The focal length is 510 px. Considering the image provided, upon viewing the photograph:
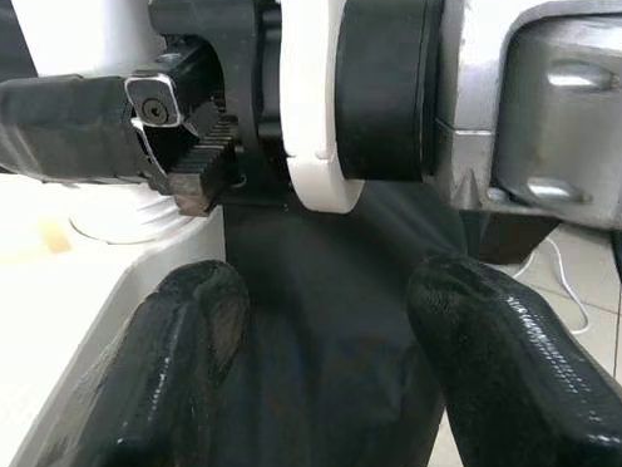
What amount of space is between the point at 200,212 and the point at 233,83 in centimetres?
3.1

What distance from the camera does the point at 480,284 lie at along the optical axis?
7.9 cm

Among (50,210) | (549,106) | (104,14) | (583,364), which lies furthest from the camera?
(50,210)

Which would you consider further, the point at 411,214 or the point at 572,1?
the point at 411,214

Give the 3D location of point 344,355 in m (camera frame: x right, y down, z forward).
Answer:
(0.010, 0.038, 0.160)

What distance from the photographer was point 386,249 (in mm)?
198

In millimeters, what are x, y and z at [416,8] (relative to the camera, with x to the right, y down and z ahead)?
(21, -44, 102)

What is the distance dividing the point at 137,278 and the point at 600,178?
126 mm

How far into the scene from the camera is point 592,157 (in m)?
0.088

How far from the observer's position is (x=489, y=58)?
8.9 centimetres

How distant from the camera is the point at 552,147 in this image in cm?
9.2

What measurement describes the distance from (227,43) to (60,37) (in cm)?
4.6

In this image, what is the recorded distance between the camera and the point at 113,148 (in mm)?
112

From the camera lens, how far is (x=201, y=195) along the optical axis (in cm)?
11.4

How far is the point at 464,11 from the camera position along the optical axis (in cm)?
8.8

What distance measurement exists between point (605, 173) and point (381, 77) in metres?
0.043

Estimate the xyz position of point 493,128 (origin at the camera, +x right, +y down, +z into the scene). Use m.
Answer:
(0.034, -0.019, 0.097)

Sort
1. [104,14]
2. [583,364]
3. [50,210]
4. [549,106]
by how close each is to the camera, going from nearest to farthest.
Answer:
[583,364] → [549,106] → [104,14] → [50,210]

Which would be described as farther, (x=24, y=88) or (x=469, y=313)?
(x=24, y=88)

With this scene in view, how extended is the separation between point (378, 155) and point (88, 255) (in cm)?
10.3

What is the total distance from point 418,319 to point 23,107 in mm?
103

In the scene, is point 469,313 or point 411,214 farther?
point 411,214

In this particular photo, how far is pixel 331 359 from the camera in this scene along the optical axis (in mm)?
158
